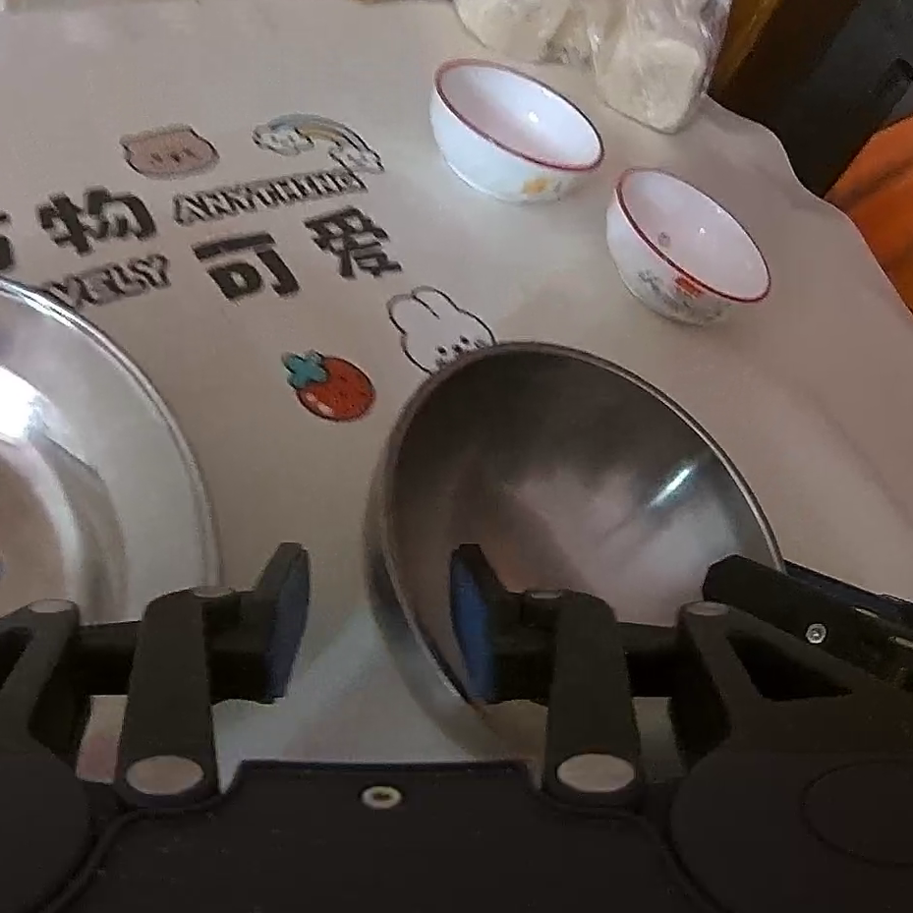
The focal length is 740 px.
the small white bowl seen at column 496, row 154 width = 7.7 centimeters.
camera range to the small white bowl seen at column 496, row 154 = 29.9 centimeters.
